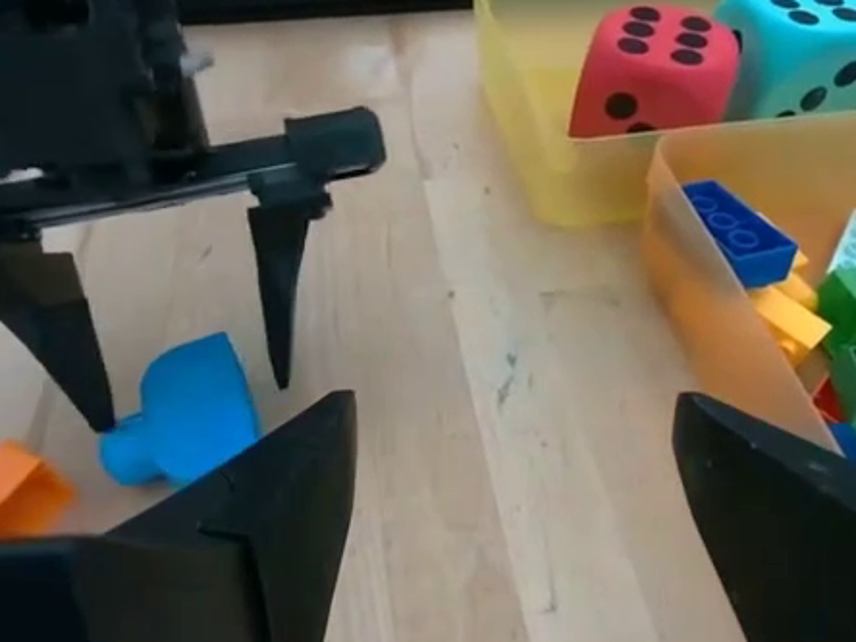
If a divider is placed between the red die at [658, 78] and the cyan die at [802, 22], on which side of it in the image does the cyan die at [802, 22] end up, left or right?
right
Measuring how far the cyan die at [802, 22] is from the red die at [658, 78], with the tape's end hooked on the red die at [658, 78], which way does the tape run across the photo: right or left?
right
